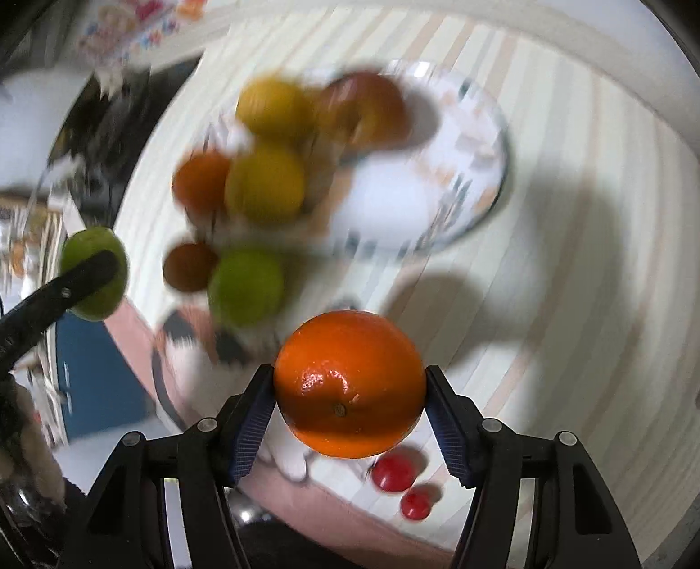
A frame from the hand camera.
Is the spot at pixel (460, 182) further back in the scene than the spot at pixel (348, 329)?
yes
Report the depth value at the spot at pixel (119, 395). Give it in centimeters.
108.3 cm
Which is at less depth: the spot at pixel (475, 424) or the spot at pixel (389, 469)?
the spot at pixel (475, 424)
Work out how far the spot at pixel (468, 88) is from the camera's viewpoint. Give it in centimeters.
14.7 cm
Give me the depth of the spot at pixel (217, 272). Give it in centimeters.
18.2 cm
